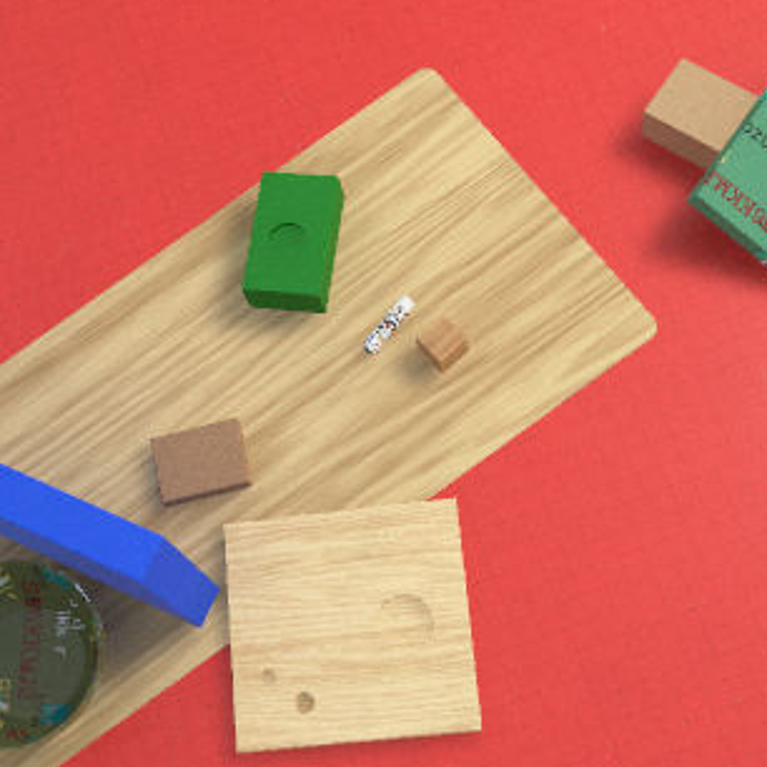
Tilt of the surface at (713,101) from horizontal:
0 degrees
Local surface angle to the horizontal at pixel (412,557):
0 degrees
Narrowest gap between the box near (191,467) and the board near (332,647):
0.023m
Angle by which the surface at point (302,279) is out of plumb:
89 degrees
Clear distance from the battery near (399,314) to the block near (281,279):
0.036m
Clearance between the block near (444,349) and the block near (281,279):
0.069m
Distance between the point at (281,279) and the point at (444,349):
0.118m
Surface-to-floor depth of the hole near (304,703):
0.006m
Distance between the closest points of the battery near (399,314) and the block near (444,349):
0.020m
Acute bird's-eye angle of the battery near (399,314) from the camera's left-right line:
52 degrees
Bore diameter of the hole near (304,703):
0.013m
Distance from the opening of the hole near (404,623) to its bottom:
0.004m
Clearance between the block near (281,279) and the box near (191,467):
0.083m
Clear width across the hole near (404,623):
0.036m
